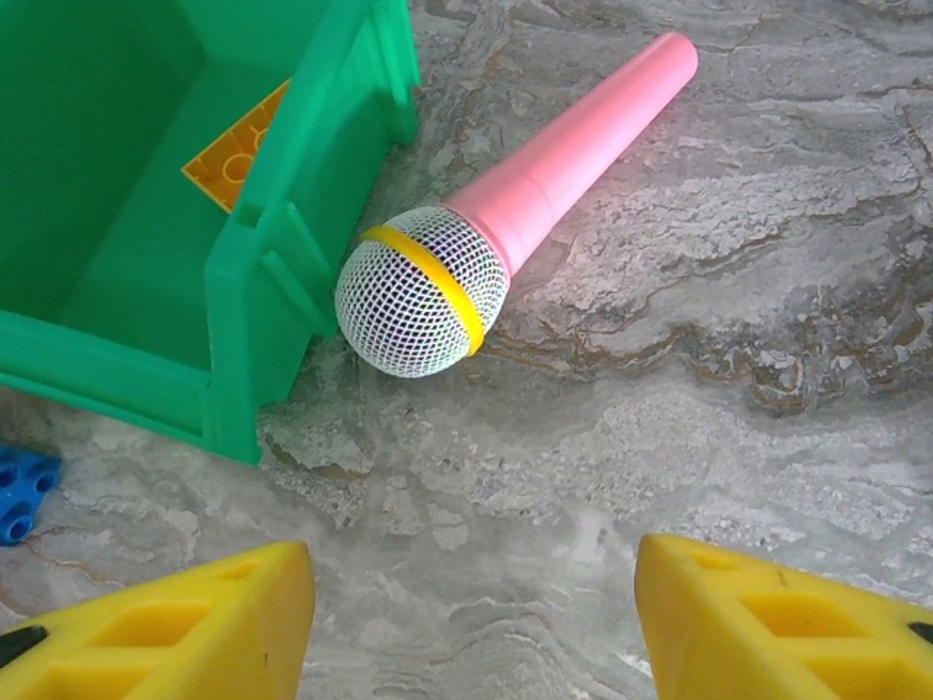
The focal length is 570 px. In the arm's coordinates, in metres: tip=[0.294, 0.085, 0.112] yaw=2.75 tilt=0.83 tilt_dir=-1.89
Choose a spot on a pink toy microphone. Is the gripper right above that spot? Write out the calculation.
Pink toy microphone: pixel (423, 285)
Where the gripper would land: (499, 573)
Error right in the picture ~ -0.017 m
Error up in the picture ~ 0.077 m
Picture right, in the arm's axes = (cos(yaw), sin(yaw)) = (cos(2.75), sin(2.75)) = (-0.924, 0.382)
Picture up, in the arm's axes = (-sin(yaw), cos(yaw)) = (-0.382, -0.924)
Move = error right * picture right + error up * picture up = -0.017 * (-0.924, 0.382) + 0.077 * (-0.382, -0.924) = (-0.014, -0.078) m
Goal = tip + move = (0.294, 0.085) + (-0.014, -0.078) = (0.280, 0.007) m
Length of the move = sqrt((-0.014)**2 + (-0.078)**2) = 0.079 m
Lined up (within 0.02 m)? 0.079 >= 0.02, so no
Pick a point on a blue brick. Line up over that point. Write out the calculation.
Blue brick: pixel (26, 473)
Where the gripper would land: (499, 573)
Error right in the picture ~ -0.157 m
Error up in the picture ~ 0.034 m
Picture right, in the arm's axes = (cos(yaw), sin(yaw)) = (cos(2.75), sin(2.75)) = (-0.924, 0.382)
Picture up, in the arm's axes = (-sin(yaw), cos(yaw)) = (-0.382, -0.924)
Move = error right * picture right + error up * picture up = -0.157 * (-0.924, 0.382) + 0.034 * (-0.382, -0.924) = (0.132, -0.091) m
Goal = tip + move = (0.294, 0.085) + (0.132, -0.091) = (0.426, -0.006) m
Length of the move = sqrt(0.132**2 + (-0.091)**2) = 0.160 m
Already lined up (within 0.02 m)? 0.160 >= 0.02, so no
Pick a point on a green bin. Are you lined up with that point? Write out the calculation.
Green bin: pixel (164, 312)
Where the gripper would land: (499, 573)
Error right in the picture ~ -0.125 m
Error up in the picture ~ 0.095 m
Picture right, in the arm's axes = (cos(yaw), sin(yaw)) = (cos(2.75), sin(2.75)) = (-0.924, 0.382)
Picture up, in the arm's axes = (-sin(yaw), cos(yaw)) = (-0.382, -0.924)
Move = error right * picture right + error up * picture up = -0.125 * (-0.924, 0.382) + 0.095 * (-0.382, -0.924) = (0.079, -0.136) m
Goal = tip + move = (0.294, 0.085) + (0.079, -0.136) = (0.373, -0.051) m
Length of the move = sqrt(0.079**2 + (-0.136)**2) = 0.157 m
Lined up (within 0.02 m)? 0.157 >= 0.02, so no
